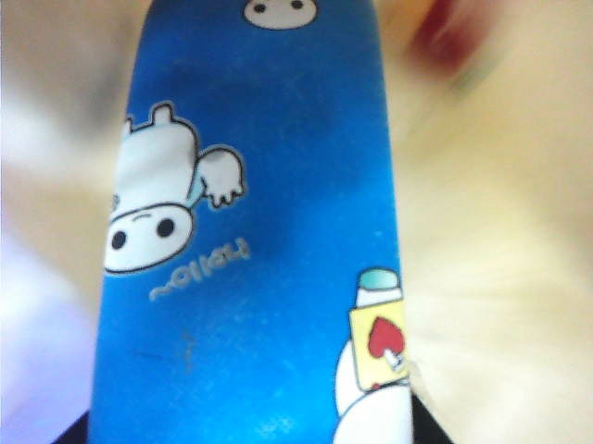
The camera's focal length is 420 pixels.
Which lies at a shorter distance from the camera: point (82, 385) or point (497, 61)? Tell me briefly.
Point (82, 385).

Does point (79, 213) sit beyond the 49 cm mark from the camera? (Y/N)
N

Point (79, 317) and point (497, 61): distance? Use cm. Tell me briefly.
Straight line: 24.5 cm.

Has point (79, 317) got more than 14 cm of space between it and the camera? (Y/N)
Y

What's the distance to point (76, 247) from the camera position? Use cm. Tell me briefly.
It's roughly 20.5 cm from the lens.

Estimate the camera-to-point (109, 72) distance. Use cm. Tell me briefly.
Maybe 21.8 cm.

